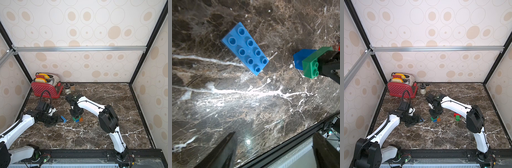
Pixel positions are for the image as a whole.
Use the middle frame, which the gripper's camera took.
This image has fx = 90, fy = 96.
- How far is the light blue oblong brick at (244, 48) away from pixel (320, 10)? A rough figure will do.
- about 20 centimetres
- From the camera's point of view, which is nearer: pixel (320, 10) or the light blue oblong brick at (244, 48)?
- the light blue oblong brick at (244, 48)
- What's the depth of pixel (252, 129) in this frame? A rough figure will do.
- about 21 centimetres
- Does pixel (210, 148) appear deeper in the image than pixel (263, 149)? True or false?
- false
